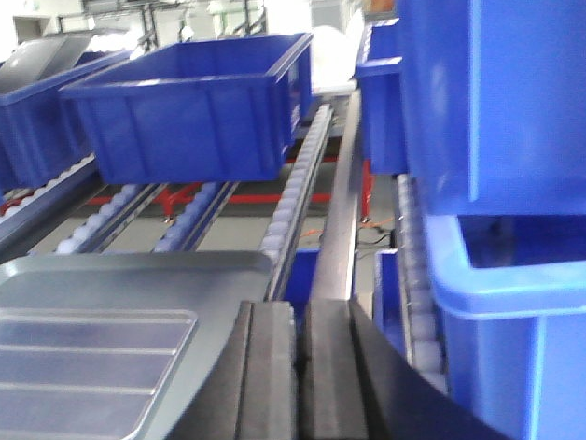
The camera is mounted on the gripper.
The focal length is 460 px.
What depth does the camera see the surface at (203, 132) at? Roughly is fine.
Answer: 28 inches
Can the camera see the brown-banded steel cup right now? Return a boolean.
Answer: False
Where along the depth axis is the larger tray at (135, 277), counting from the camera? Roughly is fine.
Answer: 21 inches
